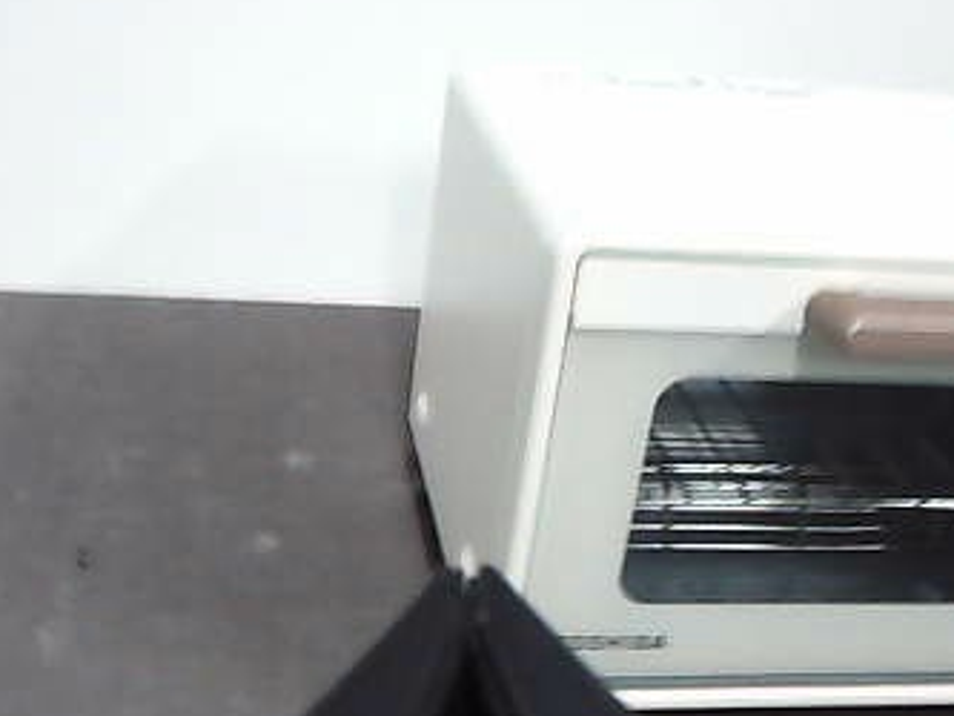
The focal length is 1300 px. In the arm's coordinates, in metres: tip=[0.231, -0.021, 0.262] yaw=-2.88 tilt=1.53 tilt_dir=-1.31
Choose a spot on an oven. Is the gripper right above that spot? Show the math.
Oven: pixel (903, 390)
Going straight down, the gripper lands: below the image
Gap right in the image ≈ 0.154 m
Gap up in the image ≈ 0.285 m
Image right, in the arm's axes = (cos(yaw), sin(yaw)) = (cos(-2.88), sin(-2.88)) = (-0.966, -0.259)
Image up, in the arm's axes = (-sin(yaw), cos(yaw)) = (0.259, -0.966)
Move = gap right × image right + gap up × image up = 0.154 × (-0.966, -0.259) + 0.285 × (0.259, -0.966) = (-0.075, -0.315) m
Goal = tip + move = (0.231, -0.021) + (-0.075, -0.315) = (0.156, -0.336) m
Length of the move = √((-0.075)² + (-0.315)²) = 0.324 m
Lined up (within 0.02 m)? 0.324 ≥ 0.02, so no
